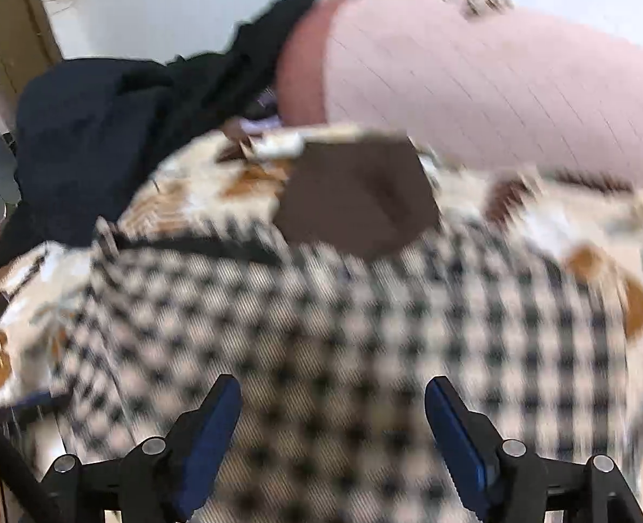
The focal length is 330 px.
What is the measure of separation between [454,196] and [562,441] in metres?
0.274

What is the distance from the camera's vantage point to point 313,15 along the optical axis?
41.8cm

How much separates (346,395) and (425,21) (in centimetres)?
45.7

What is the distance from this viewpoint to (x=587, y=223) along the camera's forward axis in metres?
0.290

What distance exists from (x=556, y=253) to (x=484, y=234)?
8.1 cm

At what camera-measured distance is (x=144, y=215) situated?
1.271 feet

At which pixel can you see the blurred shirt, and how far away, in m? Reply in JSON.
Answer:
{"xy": [338, 353], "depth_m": 0.218}

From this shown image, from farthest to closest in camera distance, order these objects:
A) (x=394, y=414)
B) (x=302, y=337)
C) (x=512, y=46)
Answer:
(x=512, y=46) → (x=302, y=337) → (x=394, y=414)

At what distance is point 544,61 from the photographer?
0.296 meters

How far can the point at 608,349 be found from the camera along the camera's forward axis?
18.1cm

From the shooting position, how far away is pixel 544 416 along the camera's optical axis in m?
0.159

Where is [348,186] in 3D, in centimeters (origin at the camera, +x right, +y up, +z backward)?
(2.5, 7.1, -30.6)

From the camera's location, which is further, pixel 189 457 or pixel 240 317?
pixel 240 317

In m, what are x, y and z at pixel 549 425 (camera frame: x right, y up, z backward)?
(0.144, -0.100, -0.154)

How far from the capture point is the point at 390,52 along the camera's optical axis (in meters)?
0.369

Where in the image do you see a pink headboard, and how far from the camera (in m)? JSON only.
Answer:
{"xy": [500, 93], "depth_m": 0.334}

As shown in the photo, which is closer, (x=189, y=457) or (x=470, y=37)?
(x=189, y=457)

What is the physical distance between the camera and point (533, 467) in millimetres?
59

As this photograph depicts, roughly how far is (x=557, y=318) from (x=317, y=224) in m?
0.224
